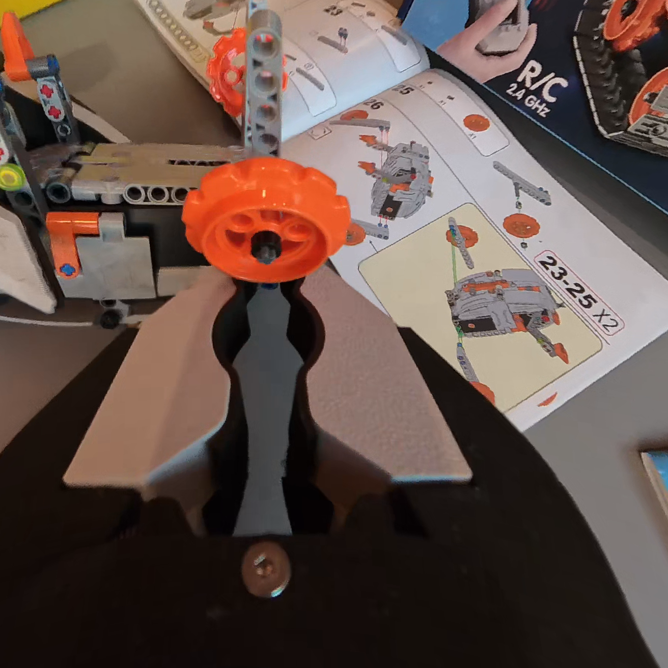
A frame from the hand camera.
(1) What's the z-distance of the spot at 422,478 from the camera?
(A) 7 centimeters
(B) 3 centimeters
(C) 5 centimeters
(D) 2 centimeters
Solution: A
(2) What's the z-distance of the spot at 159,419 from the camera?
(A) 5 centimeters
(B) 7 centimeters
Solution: B
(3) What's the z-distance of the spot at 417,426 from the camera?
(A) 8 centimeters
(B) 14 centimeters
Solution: A
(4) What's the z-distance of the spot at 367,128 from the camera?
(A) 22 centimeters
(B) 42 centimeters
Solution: A
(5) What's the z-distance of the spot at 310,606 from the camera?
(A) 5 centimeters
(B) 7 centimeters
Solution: A
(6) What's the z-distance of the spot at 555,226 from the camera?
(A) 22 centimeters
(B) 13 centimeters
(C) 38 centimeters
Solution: A
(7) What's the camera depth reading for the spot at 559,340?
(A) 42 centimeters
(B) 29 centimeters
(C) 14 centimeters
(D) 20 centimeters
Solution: D
